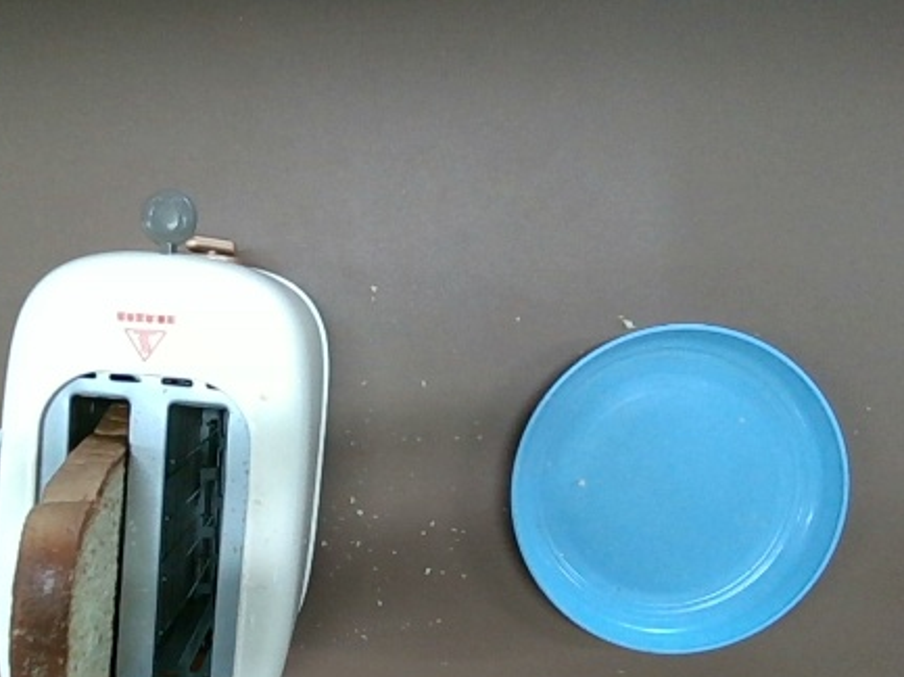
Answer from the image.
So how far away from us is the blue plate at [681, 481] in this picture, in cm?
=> 49.0 cm
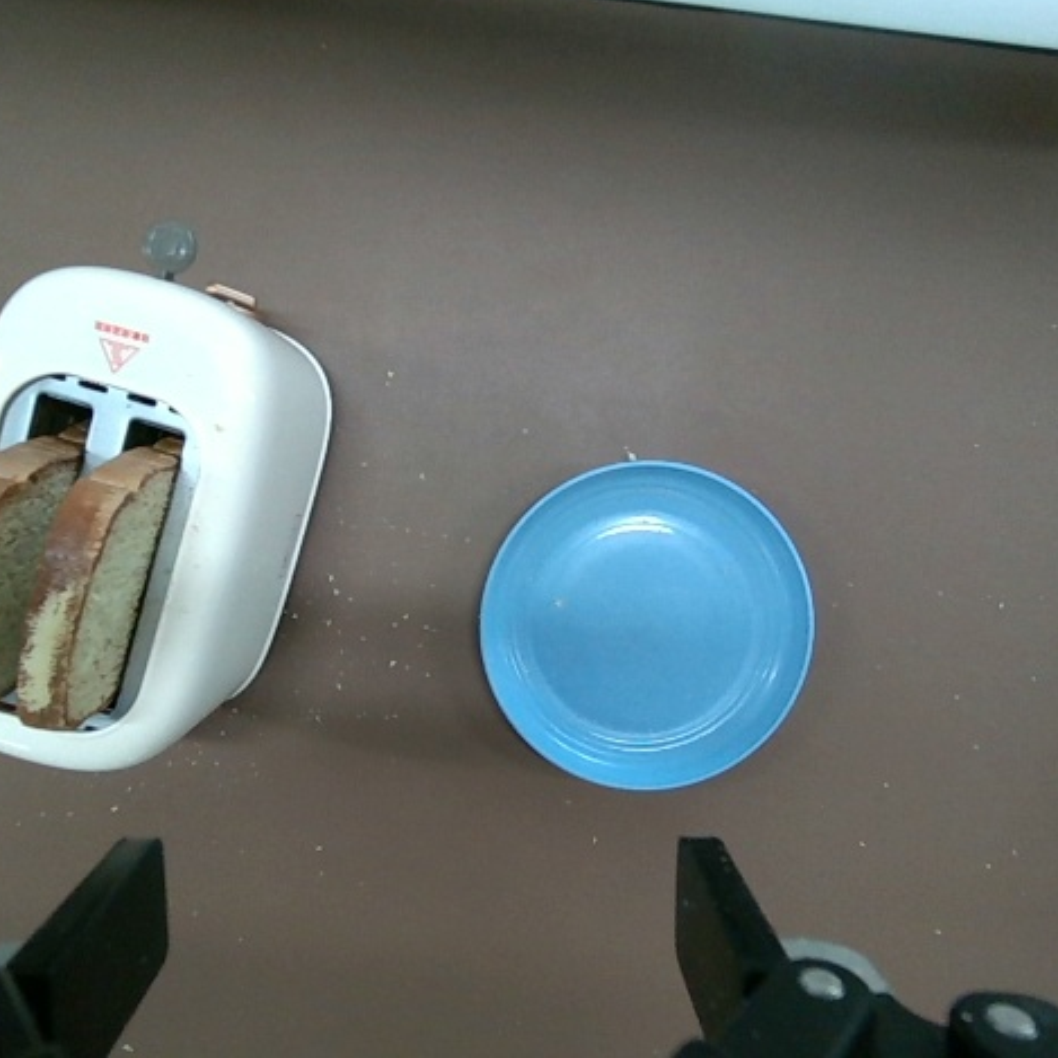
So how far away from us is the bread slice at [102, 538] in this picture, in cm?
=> 30.6 cm
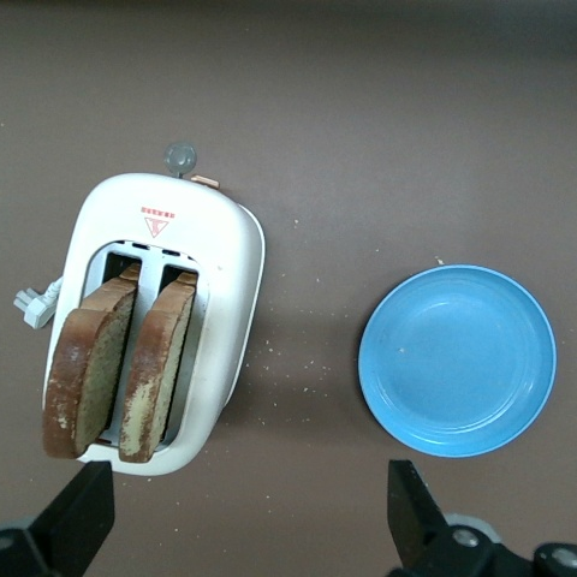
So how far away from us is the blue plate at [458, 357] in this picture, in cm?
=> 48.4 cm
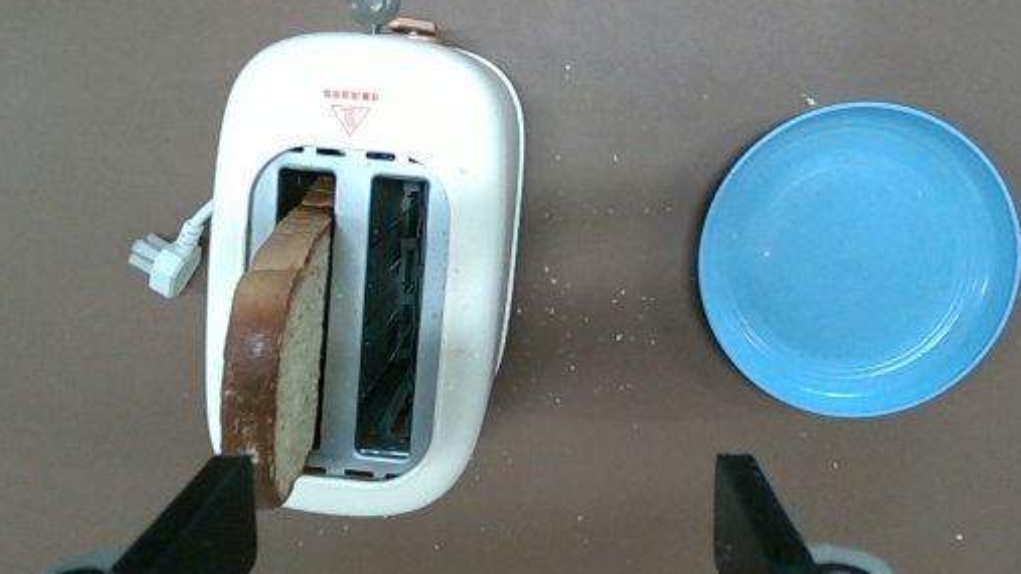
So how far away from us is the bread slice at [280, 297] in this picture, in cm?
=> 27.9 cm
